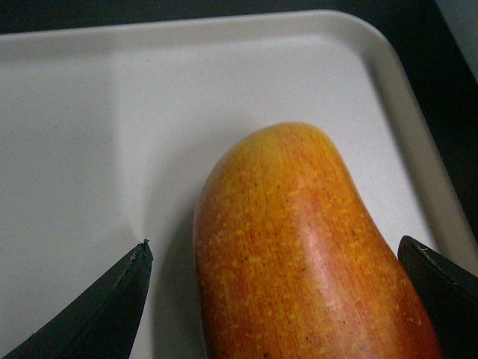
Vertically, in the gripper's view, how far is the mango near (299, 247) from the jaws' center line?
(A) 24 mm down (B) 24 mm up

B

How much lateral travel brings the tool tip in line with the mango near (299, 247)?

3 mm right

